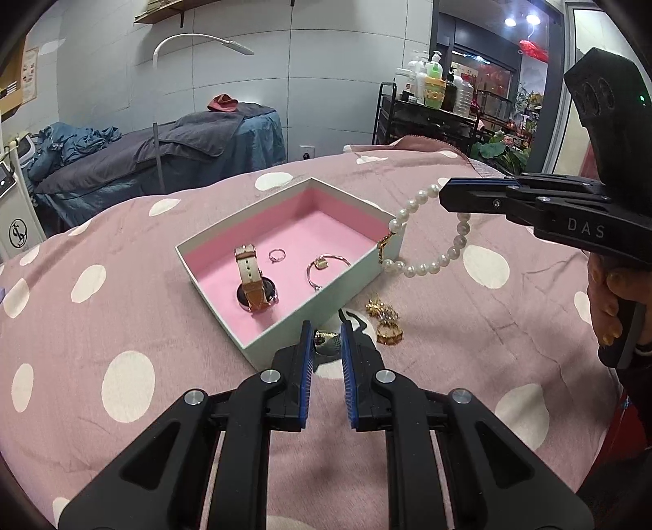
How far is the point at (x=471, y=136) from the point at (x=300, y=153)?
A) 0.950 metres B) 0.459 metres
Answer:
A)
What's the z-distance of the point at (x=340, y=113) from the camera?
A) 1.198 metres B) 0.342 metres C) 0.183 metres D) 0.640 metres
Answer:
A)
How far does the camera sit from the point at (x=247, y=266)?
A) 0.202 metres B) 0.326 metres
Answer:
A)
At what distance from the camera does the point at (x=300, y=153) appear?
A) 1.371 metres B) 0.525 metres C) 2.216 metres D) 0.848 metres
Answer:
A)
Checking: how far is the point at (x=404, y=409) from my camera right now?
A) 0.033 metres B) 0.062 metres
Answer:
B)
